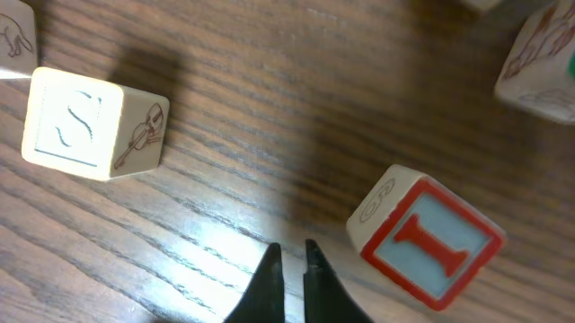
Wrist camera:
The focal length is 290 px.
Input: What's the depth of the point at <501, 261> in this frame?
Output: ~10.8 cm.
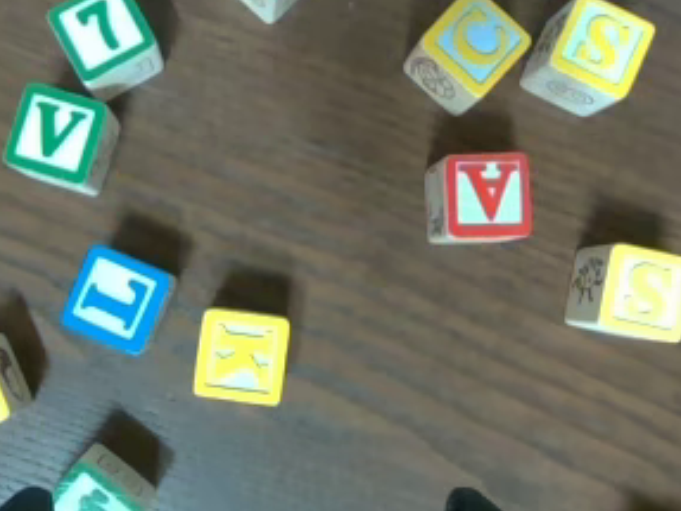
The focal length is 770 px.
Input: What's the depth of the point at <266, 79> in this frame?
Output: ~29.9 cm.
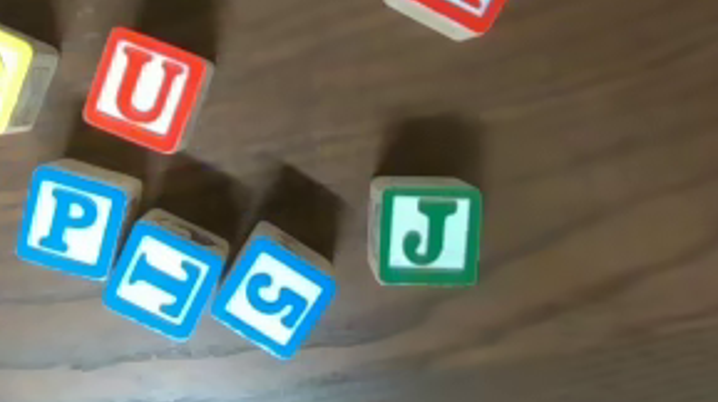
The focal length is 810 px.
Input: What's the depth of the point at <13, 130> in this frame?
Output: ~24.8 cm.
